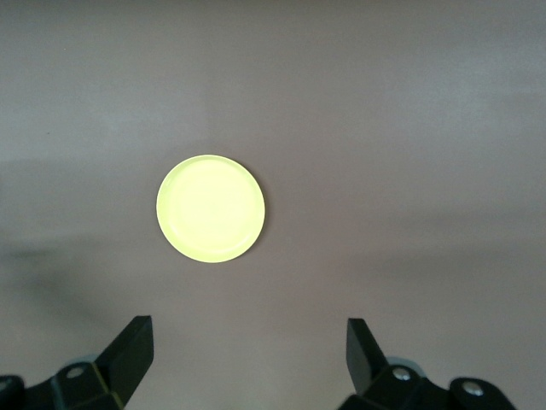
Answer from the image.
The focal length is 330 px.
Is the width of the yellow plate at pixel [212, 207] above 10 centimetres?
yes

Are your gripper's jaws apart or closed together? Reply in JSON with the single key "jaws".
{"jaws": "apart"}

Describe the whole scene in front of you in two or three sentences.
A round, pale yellow item that looks like a plate or disc lies on a plain grey surface. Two black gripper fingers reach in from the bottom corners of the view. The rest of the surface is bare, with some soft shadows and faint reflections.

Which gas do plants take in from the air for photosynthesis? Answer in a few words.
Carbon dioxide

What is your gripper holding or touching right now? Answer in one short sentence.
My gripper isn't holding or touching anything.

